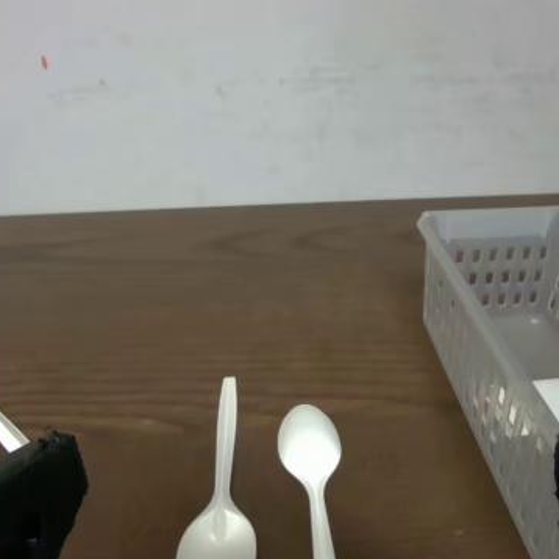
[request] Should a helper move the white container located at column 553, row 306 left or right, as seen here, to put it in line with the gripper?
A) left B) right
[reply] A) left
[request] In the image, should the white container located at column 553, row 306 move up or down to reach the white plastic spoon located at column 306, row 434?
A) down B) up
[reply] A) down
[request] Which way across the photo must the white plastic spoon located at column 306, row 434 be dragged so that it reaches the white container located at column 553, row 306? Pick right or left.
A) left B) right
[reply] B) right
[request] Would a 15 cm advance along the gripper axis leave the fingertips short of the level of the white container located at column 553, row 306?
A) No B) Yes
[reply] B) Yes
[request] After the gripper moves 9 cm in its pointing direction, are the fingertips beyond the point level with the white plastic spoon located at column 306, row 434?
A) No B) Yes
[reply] A) No
